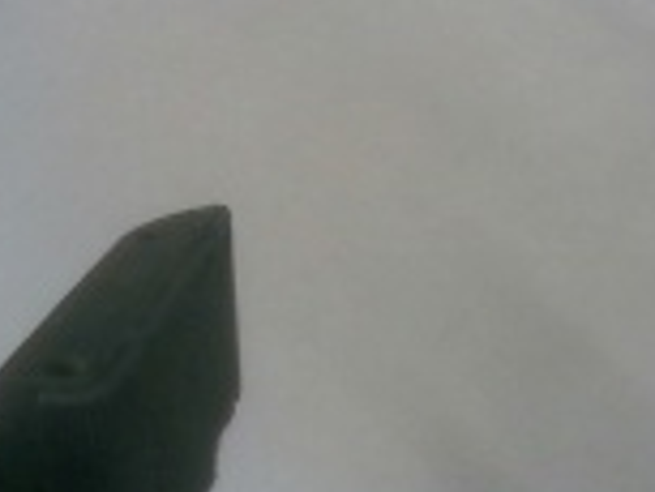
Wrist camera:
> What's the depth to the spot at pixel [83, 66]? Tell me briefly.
The spot at pixel [83, 66] lies at roughly 24.6 centimetres from the camera.
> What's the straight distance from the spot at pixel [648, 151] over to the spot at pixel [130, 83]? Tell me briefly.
Going straight from the spot at pixel [648, 151] to the spot at pixel [130, 83] covers 12.9 centimetres.
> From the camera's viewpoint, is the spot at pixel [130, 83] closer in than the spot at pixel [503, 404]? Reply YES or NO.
NO
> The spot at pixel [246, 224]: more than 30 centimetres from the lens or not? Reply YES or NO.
NO
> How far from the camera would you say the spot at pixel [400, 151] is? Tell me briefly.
Looking through the camera, the spot at pixel [400, 151] is about 21.4 centimetres away.
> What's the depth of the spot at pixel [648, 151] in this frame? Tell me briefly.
The spot at pixel [648, 151] lies at roughly 20.1 centimetres from the camera.
